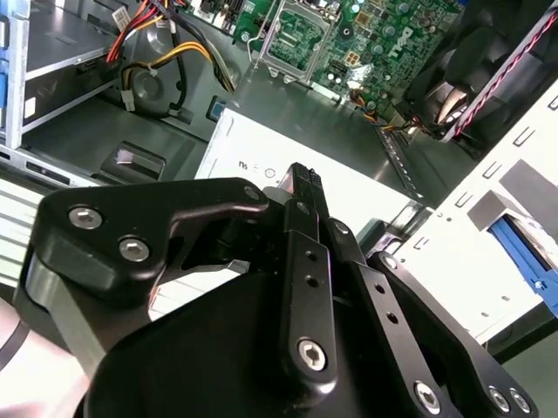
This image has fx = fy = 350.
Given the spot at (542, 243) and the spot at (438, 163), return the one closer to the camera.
the spot at (438, 163)

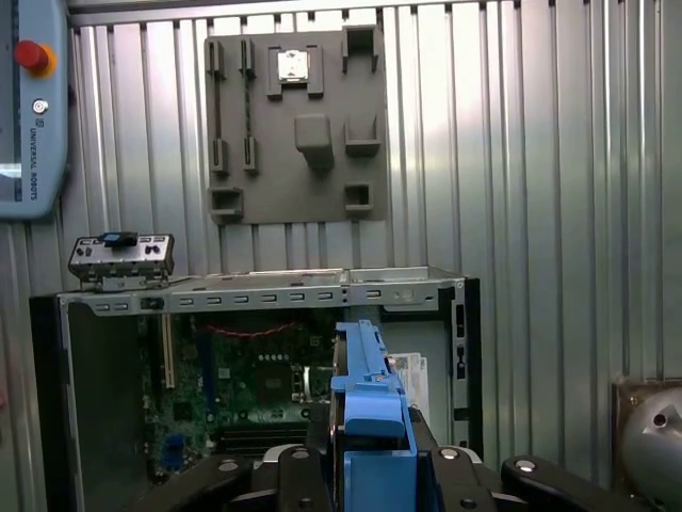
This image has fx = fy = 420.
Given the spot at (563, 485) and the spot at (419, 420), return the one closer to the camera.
the spot at (563, 485)

